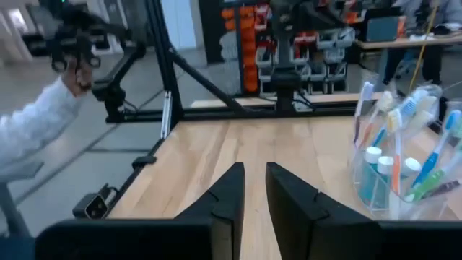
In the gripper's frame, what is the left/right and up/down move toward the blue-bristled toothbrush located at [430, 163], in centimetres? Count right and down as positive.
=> [+27.6, +10.6]
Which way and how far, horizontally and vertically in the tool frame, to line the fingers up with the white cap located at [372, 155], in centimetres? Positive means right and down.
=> [+21.8, +11.5]
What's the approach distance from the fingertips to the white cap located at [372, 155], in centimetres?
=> 24.5
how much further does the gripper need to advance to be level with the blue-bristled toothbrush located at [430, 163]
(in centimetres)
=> 20.2
